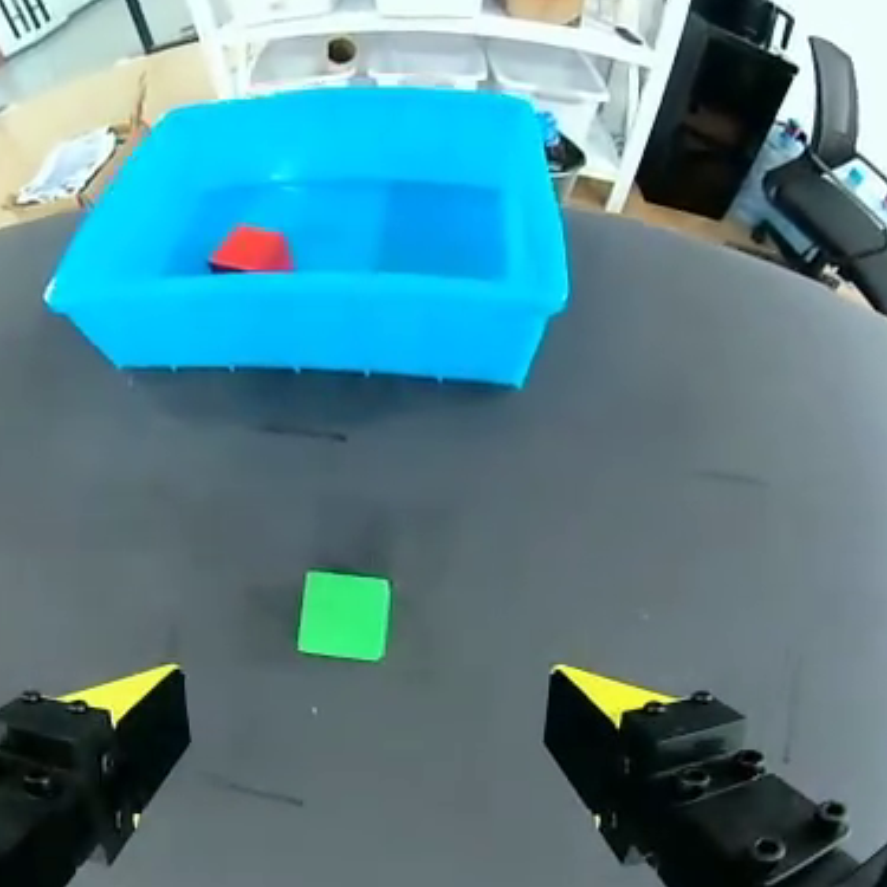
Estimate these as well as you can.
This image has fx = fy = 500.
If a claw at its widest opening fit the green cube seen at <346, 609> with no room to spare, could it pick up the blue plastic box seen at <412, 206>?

No.

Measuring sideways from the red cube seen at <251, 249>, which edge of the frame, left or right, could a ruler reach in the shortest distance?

Left.

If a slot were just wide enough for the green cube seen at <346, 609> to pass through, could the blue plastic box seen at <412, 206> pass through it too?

No.

